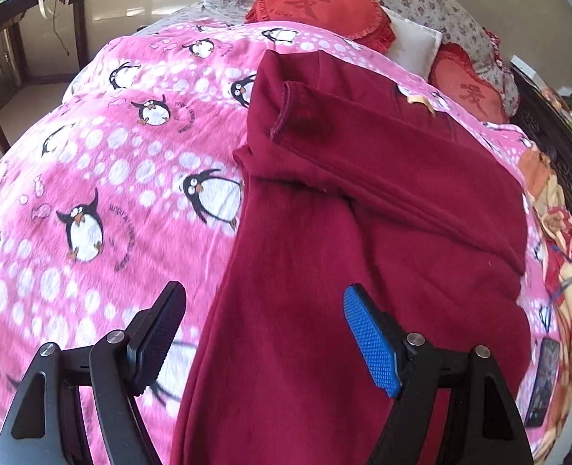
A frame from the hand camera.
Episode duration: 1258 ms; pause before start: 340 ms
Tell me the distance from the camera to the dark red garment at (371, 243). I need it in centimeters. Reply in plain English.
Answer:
Estimated at 20.7 centimetres.
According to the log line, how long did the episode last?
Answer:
The episode lasted 1258 ms.
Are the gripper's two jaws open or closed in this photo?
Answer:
Open
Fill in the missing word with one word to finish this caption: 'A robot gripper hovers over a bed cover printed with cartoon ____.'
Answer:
Penguins
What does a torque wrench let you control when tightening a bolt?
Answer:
It lets you control how much turning force is applied to the bolt.
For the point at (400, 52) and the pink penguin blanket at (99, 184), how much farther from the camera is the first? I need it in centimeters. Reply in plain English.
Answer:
Just about 40.5 centimetres.
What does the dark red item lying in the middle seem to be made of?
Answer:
Soft fabric
